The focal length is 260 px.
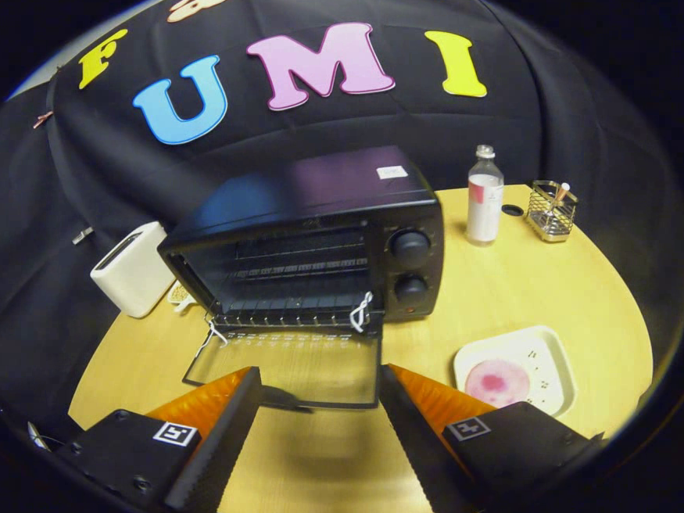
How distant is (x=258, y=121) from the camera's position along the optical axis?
1.970 ft

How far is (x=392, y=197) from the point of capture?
22.2 cm

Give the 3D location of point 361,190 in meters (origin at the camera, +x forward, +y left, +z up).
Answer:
(0.245, -0.020, 0.075)

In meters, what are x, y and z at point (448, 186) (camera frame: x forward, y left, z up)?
(0.750, -0.347, 0.260)

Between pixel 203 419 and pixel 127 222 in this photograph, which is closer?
pixel 203 419

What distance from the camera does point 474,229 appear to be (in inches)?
16.23

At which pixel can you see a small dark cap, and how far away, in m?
(512, 209), 0.485 m

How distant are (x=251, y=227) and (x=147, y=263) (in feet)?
1.310

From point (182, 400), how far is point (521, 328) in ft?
1.188

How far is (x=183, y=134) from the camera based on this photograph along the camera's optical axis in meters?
0.577

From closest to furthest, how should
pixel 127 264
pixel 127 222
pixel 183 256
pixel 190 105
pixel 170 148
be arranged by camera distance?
pixel 183 256
pixel 127 264
pixel 190 105
pixel 170 148
pixel 127 222

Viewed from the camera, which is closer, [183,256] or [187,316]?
[183,256]

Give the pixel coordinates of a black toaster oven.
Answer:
(316,235)

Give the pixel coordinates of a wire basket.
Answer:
[551, 210]

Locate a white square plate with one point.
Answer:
(546, 353)

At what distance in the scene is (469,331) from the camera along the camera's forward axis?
0.931 feet

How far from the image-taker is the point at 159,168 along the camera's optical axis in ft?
2.030

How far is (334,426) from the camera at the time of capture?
0.708 ft

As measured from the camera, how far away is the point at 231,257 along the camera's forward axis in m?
0.376

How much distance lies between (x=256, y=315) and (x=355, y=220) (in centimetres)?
21.1

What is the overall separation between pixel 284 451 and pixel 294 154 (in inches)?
29.93

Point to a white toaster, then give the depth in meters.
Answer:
[133,268], 0.409 meters
